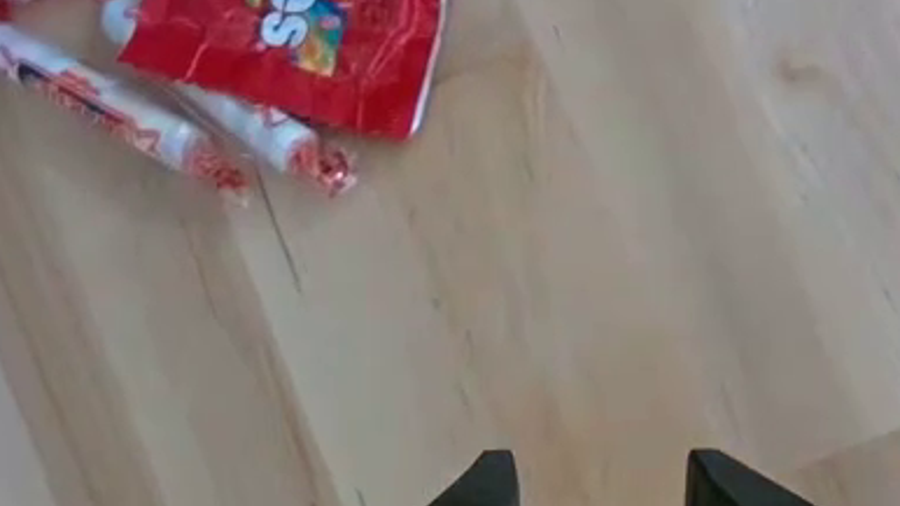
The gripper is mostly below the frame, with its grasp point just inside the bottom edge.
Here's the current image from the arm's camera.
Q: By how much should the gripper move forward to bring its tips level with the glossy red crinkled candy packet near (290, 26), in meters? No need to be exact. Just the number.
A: 0.10
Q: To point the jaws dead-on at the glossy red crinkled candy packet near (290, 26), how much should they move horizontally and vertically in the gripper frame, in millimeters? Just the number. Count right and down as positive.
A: (-74, -68)
